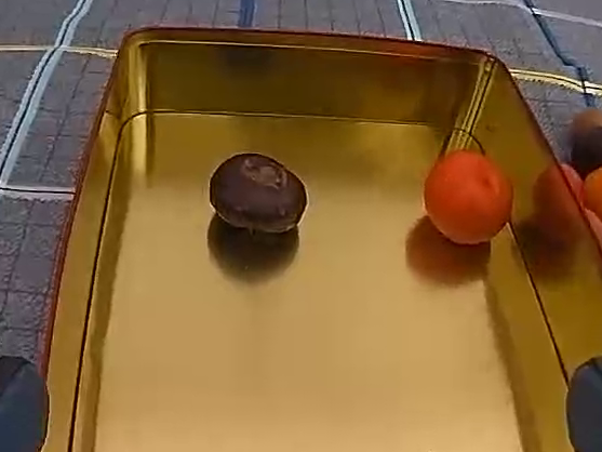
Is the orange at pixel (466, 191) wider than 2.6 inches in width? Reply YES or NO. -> NO
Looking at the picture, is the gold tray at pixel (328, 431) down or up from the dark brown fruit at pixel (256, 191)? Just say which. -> down
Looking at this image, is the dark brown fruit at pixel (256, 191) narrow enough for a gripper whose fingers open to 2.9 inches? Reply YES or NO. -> YES
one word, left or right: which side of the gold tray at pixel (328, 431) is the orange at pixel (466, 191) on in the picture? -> right
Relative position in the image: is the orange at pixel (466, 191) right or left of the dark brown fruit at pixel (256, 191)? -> right
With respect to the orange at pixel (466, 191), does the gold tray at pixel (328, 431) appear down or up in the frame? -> down
